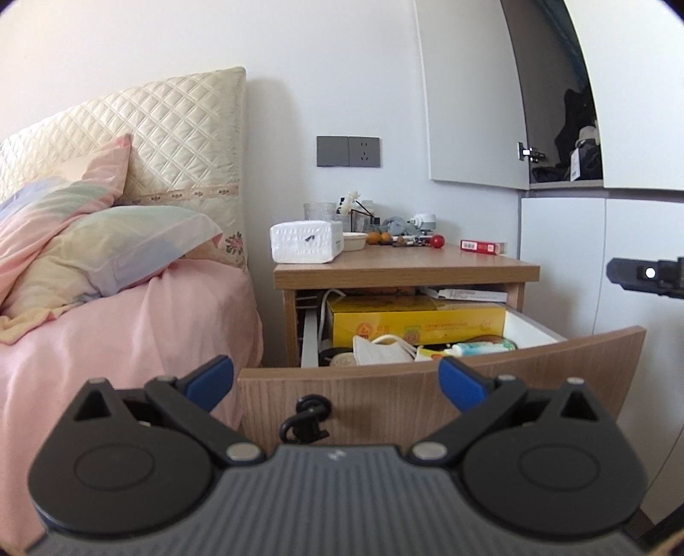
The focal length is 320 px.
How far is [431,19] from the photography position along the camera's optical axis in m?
0.683

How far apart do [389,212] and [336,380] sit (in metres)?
0.704

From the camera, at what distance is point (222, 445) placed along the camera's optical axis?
0.198 ft

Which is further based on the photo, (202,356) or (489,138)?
(489,138)

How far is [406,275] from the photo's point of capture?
39.9 centimetres

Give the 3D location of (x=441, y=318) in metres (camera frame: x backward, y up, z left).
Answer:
(-0.419, -0.047, -0.140)

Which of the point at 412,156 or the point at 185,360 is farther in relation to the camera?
the point at 412,156

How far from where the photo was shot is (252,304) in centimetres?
60.2

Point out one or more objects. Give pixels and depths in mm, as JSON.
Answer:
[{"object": "white tissue pack", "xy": [306, 242], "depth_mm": 427}, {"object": "bed", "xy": [128, 325], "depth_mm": 250}, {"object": "red box", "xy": [483, 246], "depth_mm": 551}, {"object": "wooden nightstand", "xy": [406, 270], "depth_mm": 397}]

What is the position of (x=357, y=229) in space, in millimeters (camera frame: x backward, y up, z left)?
(-781, 138, -42)

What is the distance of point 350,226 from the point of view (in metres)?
0.776

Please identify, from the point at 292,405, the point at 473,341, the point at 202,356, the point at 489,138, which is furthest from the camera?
the point at 489,138

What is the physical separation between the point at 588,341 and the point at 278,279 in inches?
13.55

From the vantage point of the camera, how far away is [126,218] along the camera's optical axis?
0.369 metres

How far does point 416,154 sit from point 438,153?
6.3 centimetres

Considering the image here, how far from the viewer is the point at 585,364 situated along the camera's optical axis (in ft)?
0.659

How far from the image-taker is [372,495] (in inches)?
1.84

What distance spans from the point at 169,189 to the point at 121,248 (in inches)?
13.16
